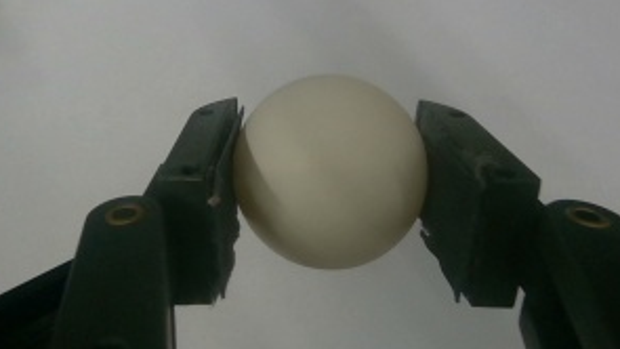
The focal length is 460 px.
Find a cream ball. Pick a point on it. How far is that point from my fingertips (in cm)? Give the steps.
Where the fingertips would meet: at (317, 139), depth ≈ 11.2 cm
Cream ball: at (326, 181), depth ≈ 8.4 cm
Ahead = object depth - fingertip depth = 8.4 - 11.2 = -2.8 cm
Right of the fingertips ≈ 0.0 cm
Down from the fingertips ≈ 0.6 cm
Distance = √(ahead² + right² + down²) = √((-2.8)² + 0.0² + 0.6²) = 2.9 cm
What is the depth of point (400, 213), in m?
0.086
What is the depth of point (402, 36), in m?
0.282
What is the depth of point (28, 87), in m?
0.278
